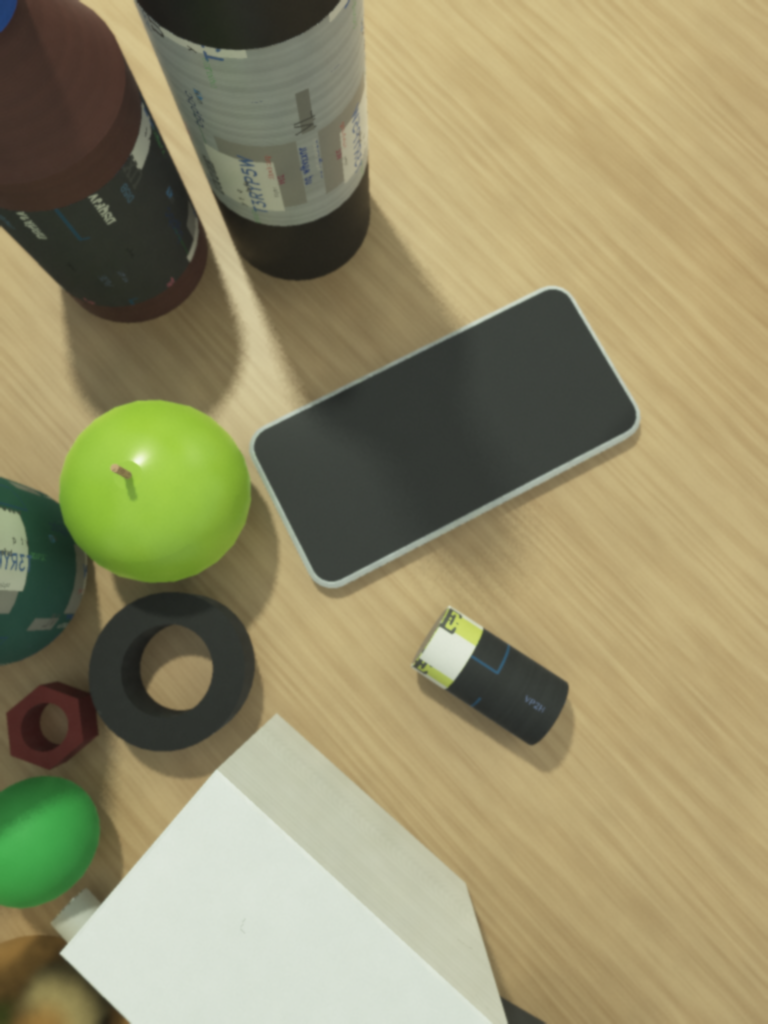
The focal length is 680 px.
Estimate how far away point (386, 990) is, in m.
0.15
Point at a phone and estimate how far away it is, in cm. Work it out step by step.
Position in the image: (442, 435)
Opposite edges: (281, 516), (606, 354)
Size in the image = sqrt((606 - 281)^2 + (516 - 354)^2) = 363 px
Real size: about 14.1 cm
Distance = focal length * real size / size in the image = 680 * 14.1 / 363 = 26.4 cm
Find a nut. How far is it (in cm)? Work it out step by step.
Position in the image: (32, 735)
Opposite edges: (27, 696), (75, 754)
Size in the image = sqrt((75 - 27)^2 + (754 - 696)^2) = 75 px
Real size: about 2.7 cm
Distance = focal length * real size / size in the image = 680 * 2.7 / 75 = 24.5 cm
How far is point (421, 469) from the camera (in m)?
0.26
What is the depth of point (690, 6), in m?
0.30
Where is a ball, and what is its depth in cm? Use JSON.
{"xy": [44, 839], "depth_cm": 21.1}
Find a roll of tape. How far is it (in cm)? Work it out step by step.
Position in the image: (127, 686)
Opposite edges: (95, 707), (246, 631)
Size in the image = sqrt((246 - 95)^2 + (707 - 631)^2) = 169 px
Real size: about 5.7 cm
Distance = focal length * real size / size in the image = 680 * 5.7 / 169 = 22.9 cm
